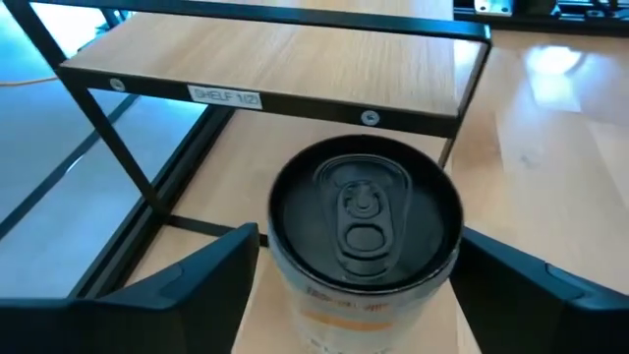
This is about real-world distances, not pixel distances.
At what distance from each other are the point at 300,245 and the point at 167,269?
31 mm

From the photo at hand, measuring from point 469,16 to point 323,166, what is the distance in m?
0.502

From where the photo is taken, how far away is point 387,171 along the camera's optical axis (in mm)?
92

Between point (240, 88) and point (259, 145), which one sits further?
point (259, 145)

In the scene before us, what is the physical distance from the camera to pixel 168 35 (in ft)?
0.544

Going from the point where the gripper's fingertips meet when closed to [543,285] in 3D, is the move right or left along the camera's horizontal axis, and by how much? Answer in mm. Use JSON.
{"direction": "right", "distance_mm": 35}

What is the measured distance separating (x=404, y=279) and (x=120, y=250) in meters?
0.241

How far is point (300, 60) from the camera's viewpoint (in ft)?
0.485

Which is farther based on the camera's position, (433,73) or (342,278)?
(433,73)

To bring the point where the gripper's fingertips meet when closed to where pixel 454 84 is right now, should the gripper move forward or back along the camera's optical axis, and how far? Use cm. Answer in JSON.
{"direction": "forward", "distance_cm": 2.4}

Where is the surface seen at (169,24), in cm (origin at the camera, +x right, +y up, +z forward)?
(-8.2, 8.6, 17.4)

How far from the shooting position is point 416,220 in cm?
8.5

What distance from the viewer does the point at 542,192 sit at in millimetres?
277

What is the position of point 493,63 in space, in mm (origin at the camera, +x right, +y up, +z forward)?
(231, 153, 413)

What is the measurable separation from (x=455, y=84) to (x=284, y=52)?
0.079 meters

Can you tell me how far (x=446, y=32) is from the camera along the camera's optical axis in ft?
0.337

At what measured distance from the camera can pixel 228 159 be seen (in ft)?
1.027

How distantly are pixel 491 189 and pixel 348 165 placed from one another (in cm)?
23.8

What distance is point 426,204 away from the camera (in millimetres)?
87

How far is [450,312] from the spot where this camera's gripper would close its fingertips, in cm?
14.9

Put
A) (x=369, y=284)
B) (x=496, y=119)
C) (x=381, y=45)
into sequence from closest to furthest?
(x=369, y=284) → (x=381, y=45) → (x=496, y=119)

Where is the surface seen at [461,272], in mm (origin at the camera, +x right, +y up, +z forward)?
(41, -27, 91)

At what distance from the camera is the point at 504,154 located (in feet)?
1.007

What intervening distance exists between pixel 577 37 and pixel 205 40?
53.0 centimetres

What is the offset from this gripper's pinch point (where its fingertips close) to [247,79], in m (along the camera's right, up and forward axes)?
(-0.041, 0.064, 0.031)

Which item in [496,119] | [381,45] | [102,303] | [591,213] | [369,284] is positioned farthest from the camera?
[496,119]

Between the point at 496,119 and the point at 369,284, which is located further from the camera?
the point at 496,119
